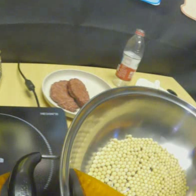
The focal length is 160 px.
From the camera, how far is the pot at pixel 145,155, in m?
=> 0.252 m, roughly.
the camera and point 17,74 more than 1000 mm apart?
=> no
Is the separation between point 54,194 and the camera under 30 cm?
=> yes
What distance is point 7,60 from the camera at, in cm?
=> 51.6 cm, roughly.
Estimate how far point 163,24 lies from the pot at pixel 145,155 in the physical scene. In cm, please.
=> approx 60.5 cm
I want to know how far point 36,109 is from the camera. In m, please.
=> 0.317 m from the camera.
